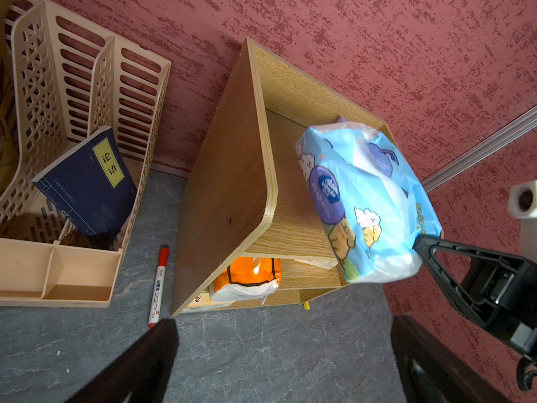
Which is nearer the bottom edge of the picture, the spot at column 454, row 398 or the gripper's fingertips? the spot at column 454, row 398
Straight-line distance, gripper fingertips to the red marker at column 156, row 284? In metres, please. 0.447 metres
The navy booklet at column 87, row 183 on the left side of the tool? yes
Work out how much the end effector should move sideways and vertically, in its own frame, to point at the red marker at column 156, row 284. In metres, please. 0.254 metres left and 0.254 metres down
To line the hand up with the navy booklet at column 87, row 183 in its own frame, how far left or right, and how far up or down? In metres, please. 0.324 metres left and 0.057 metres down
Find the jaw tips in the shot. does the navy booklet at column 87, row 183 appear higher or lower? higher
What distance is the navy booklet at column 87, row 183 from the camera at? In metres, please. 0.370 metres
